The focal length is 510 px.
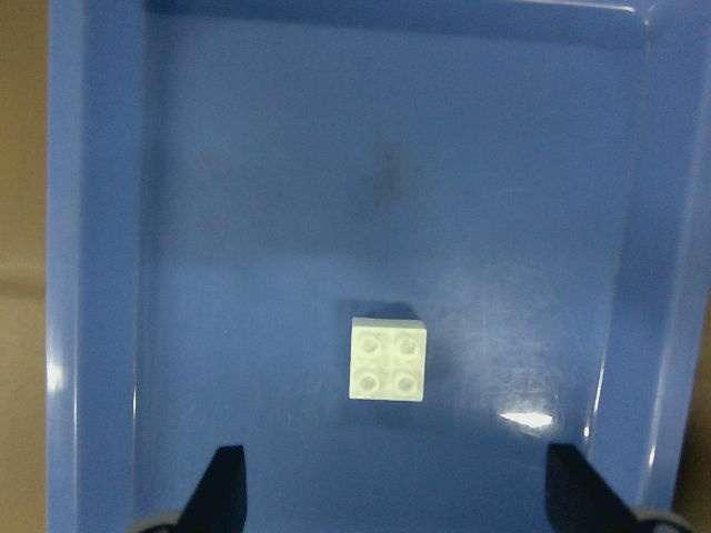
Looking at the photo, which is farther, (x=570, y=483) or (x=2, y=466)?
(x=2, y=466)

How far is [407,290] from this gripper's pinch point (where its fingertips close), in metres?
0.12

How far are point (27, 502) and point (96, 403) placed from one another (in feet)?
0.35

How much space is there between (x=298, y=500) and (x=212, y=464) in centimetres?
17.2

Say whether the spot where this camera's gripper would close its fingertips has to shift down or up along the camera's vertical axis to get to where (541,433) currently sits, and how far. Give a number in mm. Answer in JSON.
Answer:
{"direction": "down", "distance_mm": 32}

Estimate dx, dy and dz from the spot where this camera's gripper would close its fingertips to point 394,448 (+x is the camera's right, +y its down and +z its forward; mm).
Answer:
(7, 41, 121)

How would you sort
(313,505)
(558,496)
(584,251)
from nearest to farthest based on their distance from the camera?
(558,496)
(584,251)
(313,505)

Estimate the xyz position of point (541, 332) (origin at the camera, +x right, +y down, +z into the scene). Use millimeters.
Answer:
(96, 35, 271)

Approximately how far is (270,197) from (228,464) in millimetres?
159

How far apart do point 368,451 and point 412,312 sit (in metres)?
0.08

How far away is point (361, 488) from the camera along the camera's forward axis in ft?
0.93

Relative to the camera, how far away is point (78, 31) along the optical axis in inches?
8.49

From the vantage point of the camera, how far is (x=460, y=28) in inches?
9.95

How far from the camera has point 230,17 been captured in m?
0.26

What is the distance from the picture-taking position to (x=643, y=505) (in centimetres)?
24.0

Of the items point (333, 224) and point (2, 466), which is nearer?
point (333, 224)

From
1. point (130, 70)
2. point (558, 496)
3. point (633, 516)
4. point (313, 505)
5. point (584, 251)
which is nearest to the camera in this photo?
point (633, 516)

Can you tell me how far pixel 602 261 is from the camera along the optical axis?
0.26m

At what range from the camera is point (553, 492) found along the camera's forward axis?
0.460 feet

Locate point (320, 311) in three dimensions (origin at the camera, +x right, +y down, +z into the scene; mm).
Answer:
(-21, 24, 273)

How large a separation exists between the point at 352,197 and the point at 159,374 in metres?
0.14

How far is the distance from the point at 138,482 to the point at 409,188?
0.21m

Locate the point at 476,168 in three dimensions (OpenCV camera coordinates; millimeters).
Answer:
(59, -50, 262)

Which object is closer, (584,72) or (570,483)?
(570,483)

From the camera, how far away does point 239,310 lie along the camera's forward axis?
0.27m

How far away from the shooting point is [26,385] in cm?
28.2

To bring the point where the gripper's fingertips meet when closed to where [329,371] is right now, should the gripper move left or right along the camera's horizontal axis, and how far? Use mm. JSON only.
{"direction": "left", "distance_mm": 28}
